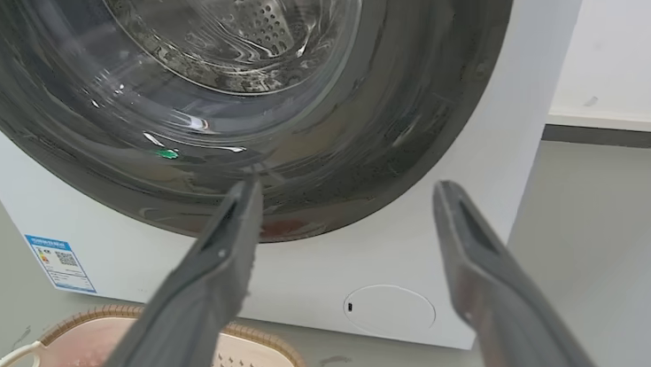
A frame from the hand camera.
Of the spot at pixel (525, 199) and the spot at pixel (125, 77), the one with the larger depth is the spot at pixel (525, 199).
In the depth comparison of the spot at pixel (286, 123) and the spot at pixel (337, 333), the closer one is the spot at pixel (286, 123).
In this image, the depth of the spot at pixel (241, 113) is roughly 43 centimeters.
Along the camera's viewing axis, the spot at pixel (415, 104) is 32 centimeters out.
